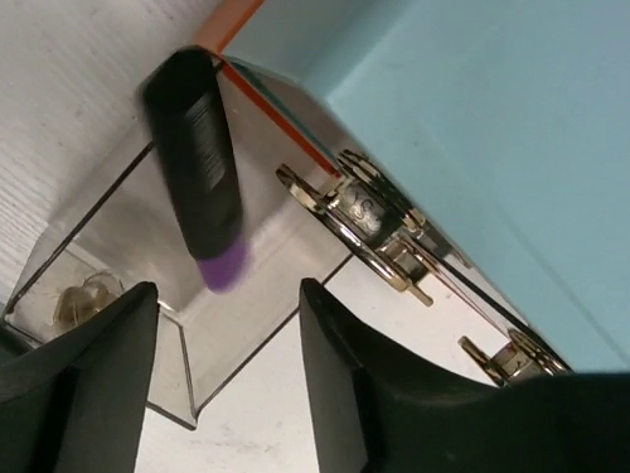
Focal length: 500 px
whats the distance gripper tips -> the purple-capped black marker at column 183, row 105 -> about 55 millimetres
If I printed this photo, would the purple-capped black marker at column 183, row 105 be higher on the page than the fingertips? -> yes
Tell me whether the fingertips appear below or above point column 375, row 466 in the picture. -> above
